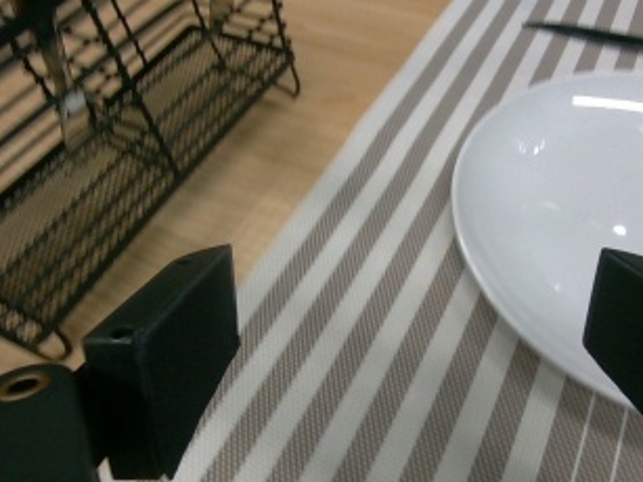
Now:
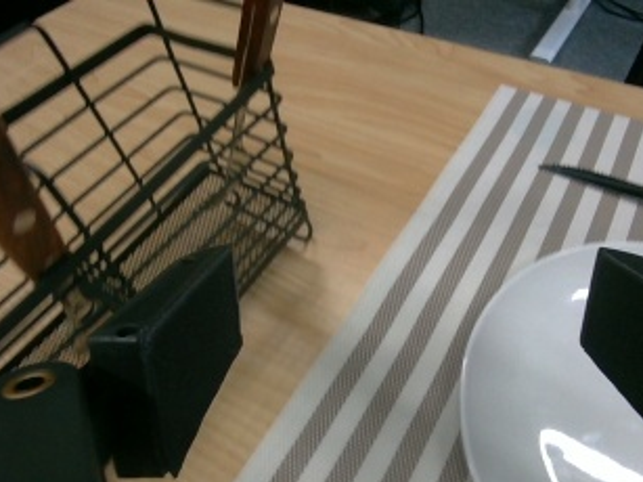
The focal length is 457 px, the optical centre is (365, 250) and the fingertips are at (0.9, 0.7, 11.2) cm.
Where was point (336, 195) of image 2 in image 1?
[321, 58]
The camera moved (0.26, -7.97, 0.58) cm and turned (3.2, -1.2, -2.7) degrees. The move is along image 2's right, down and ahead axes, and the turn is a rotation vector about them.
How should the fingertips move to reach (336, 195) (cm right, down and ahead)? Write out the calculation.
Match in image 1: (321, 58)
Lens distortion: small
Corrected for the turn = (321, 58) rotated by (-3.2, 1.2, 2.7) degrees = (340, 86)
Disparity in y = 86 - 195 = -109 px
Pixels from centre = 86 - 250 = -164 px
Depth = (focal length * move down - pixels from centre * move ahead) / disparity = (457 * (-7.97) - (-164) * 0.58) / (-109) = (-3642.29 - (-95.12)) / (-109) = -3547.17 / (-109) = 32.5 cm
Right of the camera = (x - centre x) * depth / focal length = (336 - 365) * 32.5 / 457 = -2.1 cm
Down from the camera = (y - centre y) * depth / focal length = (195 - 250) * 32.5 / 457 = -3.9 cm
From the fingertips = (right, down, depth) - fingertips = (-2.1, -3.9, 32.5) - (0.9, 0.7, 11.2) = (-3.0, -4.6, 21.3) cm
Would the fingertips close on that exact spot? no
